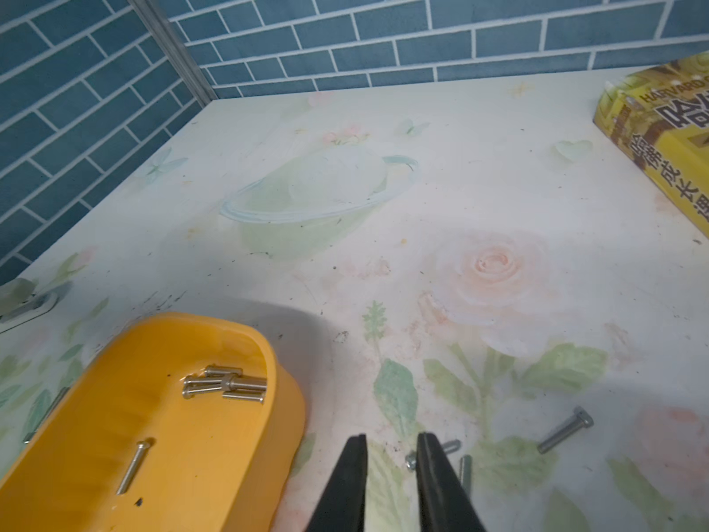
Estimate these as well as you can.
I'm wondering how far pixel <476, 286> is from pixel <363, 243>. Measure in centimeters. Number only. 12.4
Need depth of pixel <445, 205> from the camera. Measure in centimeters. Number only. 30.8
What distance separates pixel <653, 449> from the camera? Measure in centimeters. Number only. 14.8
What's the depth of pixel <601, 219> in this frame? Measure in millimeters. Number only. 239
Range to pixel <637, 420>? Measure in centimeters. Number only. 15.8
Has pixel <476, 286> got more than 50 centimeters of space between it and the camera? No
